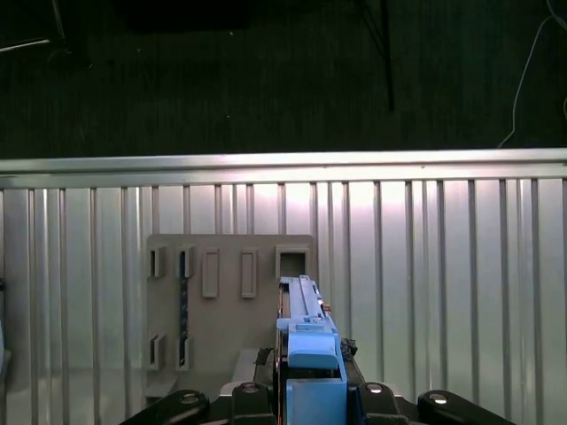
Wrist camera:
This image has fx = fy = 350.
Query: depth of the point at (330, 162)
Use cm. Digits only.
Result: 43.7
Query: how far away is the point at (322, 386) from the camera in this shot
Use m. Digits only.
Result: 0.118
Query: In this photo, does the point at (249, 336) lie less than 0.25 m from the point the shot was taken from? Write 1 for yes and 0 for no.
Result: 0
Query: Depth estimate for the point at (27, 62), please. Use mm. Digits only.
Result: 1266
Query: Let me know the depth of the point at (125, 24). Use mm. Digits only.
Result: 1267
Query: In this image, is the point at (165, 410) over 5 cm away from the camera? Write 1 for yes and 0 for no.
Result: 1
